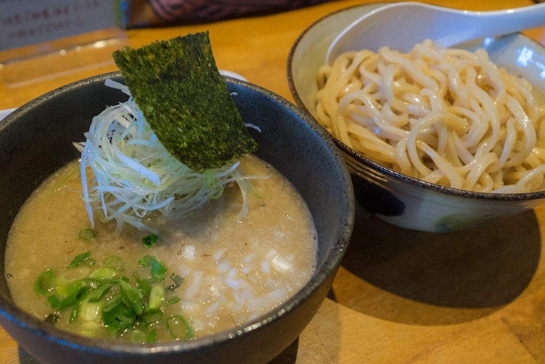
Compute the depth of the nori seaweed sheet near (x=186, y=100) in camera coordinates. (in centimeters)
31.4 cm
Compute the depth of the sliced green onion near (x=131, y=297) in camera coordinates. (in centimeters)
28.1 cm
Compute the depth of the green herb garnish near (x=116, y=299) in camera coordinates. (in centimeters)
28.2 cm
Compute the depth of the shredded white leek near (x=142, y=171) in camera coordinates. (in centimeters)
30.6 cm
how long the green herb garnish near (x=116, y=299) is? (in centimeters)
6.5 cm
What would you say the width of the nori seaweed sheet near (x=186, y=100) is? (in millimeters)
40 mm
